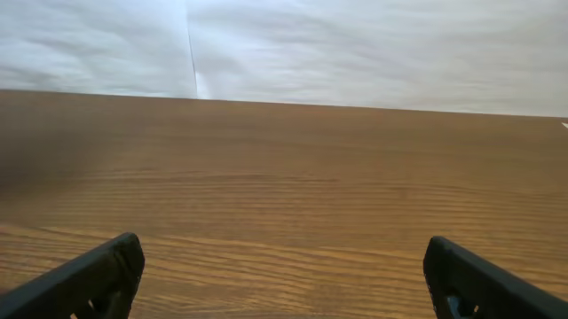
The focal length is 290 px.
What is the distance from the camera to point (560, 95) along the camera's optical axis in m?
0.572

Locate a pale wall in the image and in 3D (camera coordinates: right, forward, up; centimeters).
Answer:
[355, 44], at (14.0, 55.6, 22.7)

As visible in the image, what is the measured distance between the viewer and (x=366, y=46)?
0.557 m

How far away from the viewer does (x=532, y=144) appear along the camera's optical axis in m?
0.504

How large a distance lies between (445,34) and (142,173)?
0.574 meters

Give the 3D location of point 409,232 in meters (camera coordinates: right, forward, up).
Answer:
(0.146, 0.333, -0.081)

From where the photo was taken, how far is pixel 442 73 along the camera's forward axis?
1.870ft

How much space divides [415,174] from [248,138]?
274 millimetres

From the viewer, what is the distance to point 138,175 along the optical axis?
1.356 ft

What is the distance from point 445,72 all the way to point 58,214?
674 mm

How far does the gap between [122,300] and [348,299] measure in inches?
8.81

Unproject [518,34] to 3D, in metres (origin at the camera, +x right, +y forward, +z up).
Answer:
(0.426, 0.520, 0.232)

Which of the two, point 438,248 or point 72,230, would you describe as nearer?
point 438,248

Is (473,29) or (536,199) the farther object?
(473,29)

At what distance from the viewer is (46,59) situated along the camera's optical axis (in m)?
0.625

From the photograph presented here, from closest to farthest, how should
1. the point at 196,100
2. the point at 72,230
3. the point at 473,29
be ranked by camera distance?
the point at 72,230 < the point at 473,29 < the point at 196,100

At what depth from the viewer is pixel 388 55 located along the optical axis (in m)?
0.561

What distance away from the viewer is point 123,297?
8.8 cm
